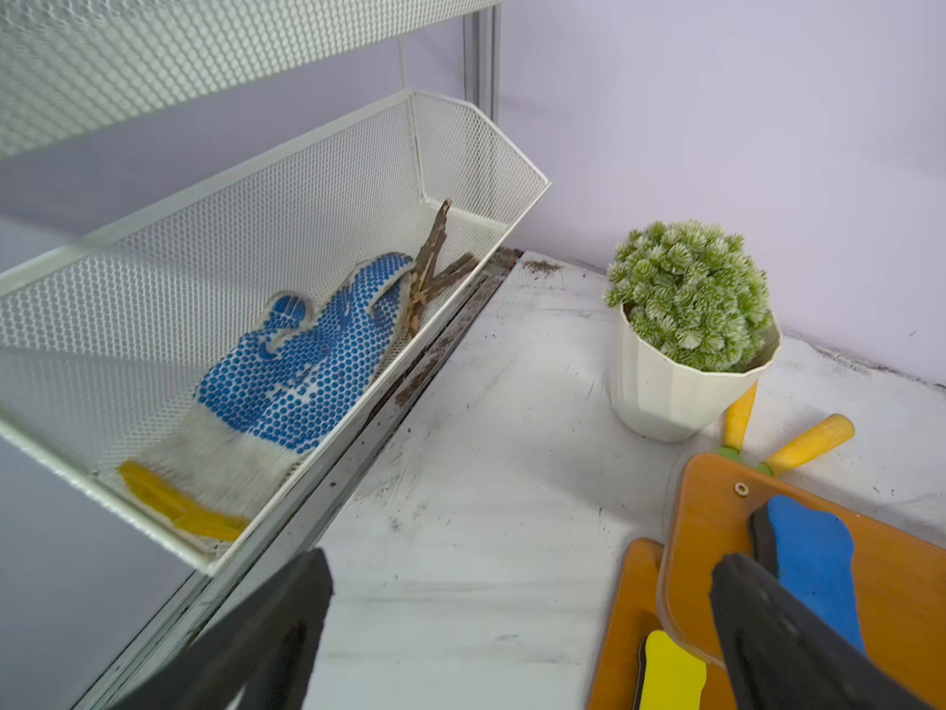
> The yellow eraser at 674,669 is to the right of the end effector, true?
yes
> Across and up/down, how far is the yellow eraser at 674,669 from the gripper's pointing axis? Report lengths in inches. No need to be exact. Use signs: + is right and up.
(4, -8)
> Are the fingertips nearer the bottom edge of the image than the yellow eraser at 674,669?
no
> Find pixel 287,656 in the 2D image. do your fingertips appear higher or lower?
higher
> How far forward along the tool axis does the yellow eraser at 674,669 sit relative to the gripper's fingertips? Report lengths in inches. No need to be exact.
3
